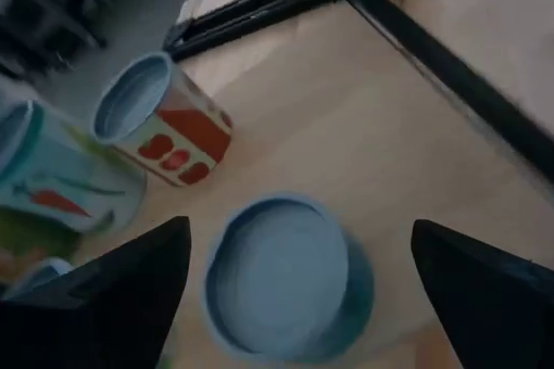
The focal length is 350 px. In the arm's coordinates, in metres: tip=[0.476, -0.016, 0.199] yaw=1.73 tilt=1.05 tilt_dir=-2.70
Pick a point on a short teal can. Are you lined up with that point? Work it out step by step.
Short teal can: at (287, 277)
Going straight down, the gripper lands at: (337, 266)
Gap right in the picture ≈ -0.020 m
Gap up in the picture ≈ 0.000 m
Picture right, in the arm's axes = (cos(yaw), sin(yaw)) = (cos(1.73), sin(1.73)) = (-0.159, 0.987)
Picture up, in the arm's axes = (-sin(yaw), cos(yaw)) = (-0.987, -0.159)
Move = gap right × picture right + gap up × picture up = -0.020 × (-0.159, 0.987) + 0.000 × (-0.987, -0.159) = (0.003, -0.020) m
Goal = tip + move = (0.476, -0.016) + (0.003, -0.020) = (0.479, -0.036) m
Distance to move = √(0.003² + (-0.020)²) = 0.02022 m
Lined up (within 0.02 m)? 0.02022 ≥ 0.02, so no
